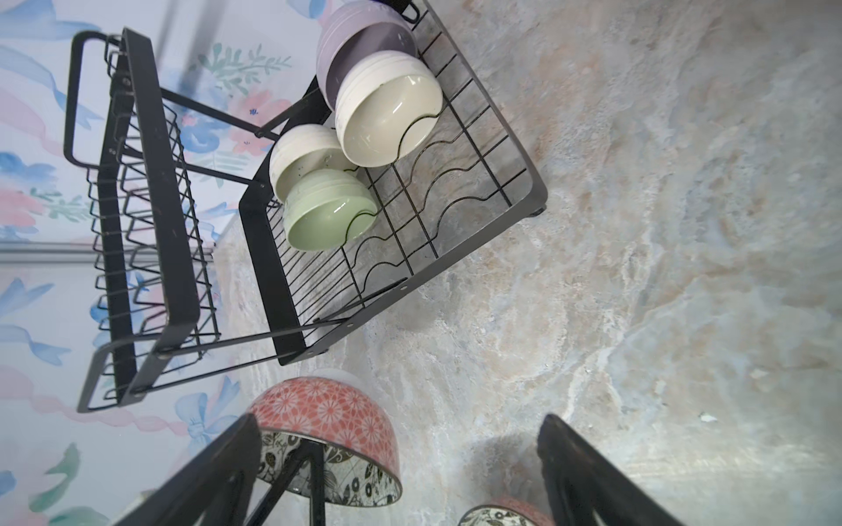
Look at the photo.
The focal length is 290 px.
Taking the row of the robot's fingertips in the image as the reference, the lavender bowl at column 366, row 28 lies above it.
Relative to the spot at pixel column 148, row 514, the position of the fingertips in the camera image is higher.
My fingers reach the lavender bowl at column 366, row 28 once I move 4cm to the left, 15cm up and 30cm forward.
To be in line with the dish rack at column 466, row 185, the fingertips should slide 7cm to the right.
